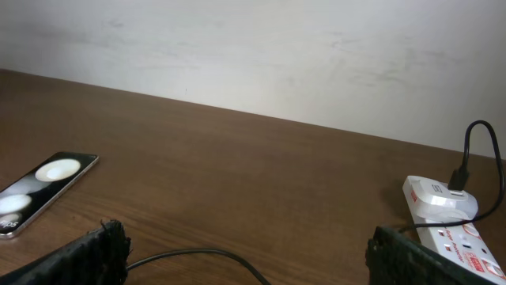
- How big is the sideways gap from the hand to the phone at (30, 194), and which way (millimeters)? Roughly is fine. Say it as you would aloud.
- Left two hundred ninety-three millimetres
